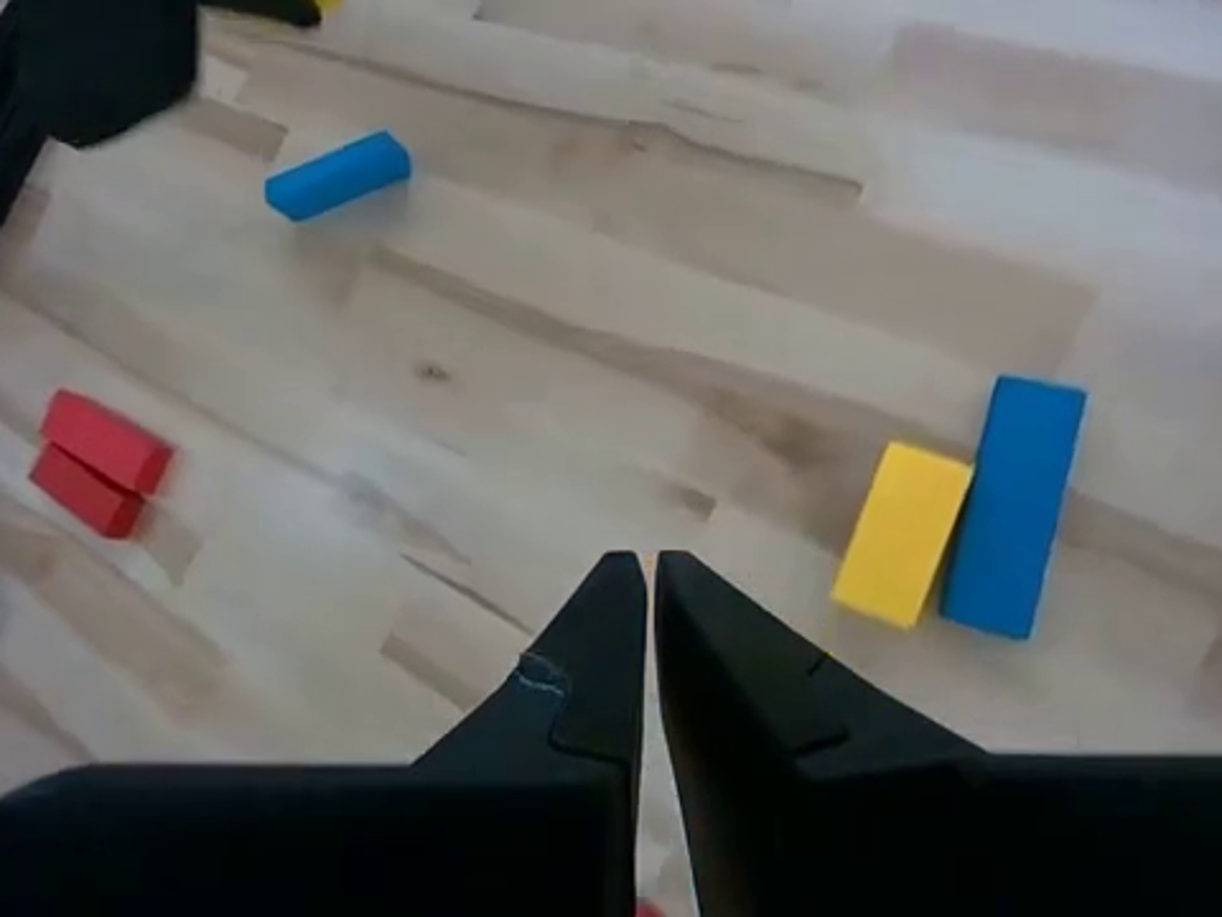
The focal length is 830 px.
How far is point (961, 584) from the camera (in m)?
0.289
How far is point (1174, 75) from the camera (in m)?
0.309
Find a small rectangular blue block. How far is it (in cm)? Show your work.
Position in the image: (1037, 408)
Edges: (983, 628), (1042, 383)
Apparent size = sqrt((1042 - 983)^2 + (628 - 383)^2) = 252 px
True size: about 8.9 cm
Depth = focal length * true size / apparent size = 830 * 8.9 / 252 = 29.3 cm
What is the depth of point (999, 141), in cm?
32.8
